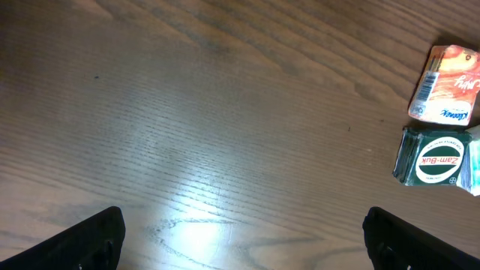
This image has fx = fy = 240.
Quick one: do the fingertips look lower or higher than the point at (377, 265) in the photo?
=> Higher
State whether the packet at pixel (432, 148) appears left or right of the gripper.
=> Right
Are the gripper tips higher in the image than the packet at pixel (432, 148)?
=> No
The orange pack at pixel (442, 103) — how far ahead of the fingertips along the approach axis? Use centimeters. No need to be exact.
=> 16 cm
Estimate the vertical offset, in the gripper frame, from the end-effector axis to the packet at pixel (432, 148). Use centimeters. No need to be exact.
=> Down 5 cm
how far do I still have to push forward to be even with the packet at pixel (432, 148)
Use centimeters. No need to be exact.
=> 16 cm
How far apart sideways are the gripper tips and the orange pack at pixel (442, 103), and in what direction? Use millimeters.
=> Right 201 mm
